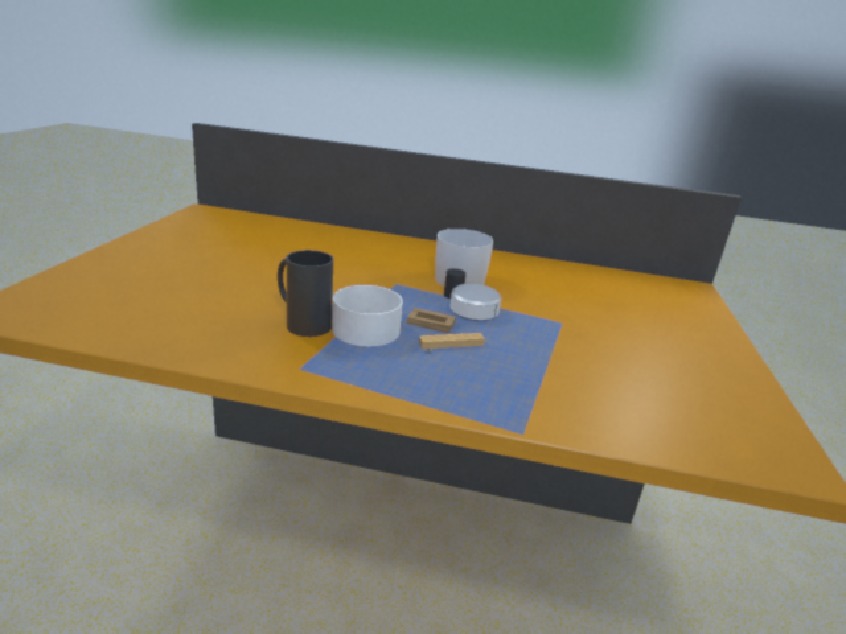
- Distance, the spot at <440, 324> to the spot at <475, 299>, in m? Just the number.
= 0.085
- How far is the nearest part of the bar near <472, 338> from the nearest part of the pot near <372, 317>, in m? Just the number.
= 0.034
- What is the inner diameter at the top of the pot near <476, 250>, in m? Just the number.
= 0.103
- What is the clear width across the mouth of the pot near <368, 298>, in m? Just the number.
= 0.101
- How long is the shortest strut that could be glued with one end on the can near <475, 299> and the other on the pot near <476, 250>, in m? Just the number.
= 0.043
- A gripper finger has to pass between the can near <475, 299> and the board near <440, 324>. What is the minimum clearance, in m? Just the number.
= 0.022
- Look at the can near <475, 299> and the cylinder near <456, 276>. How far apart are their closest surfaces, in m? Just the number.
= 0.007
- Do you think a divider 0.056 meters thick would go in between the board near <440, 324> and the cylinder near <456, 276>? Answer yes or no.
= yes
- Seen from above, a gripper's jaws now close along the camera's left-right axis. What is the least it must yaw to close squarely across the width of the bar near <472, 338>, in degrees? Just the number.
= 71
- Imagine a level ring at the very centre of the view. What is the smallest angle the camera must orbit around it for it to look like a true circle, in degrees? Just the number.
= 64
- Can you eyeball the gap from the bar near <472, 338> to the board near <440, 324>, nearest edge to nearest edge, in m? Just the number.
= 0.025
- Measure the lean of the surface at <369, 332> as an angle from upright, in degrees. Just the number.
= 0
